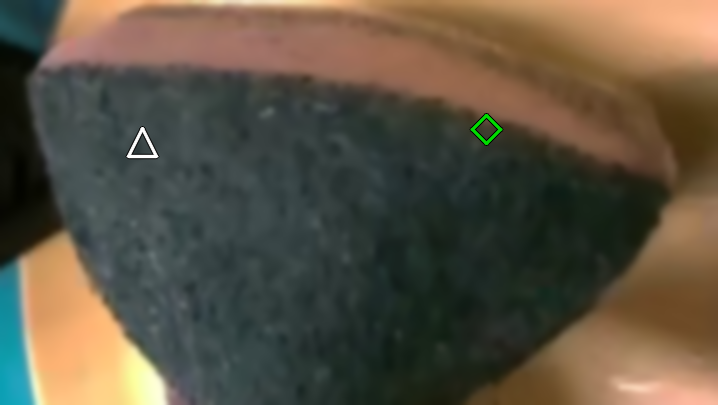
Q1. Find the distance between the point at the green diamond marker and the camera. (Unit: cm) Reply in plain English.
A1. 6.9 cm, roughly.

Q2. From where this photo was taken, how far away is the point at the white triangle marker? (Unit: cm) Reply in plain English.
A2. The point at the white triangle marker sits about 7.4 cm away.

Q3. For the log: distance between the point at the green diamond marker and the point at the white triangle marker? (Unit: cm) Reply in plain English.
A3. 3.0 cm

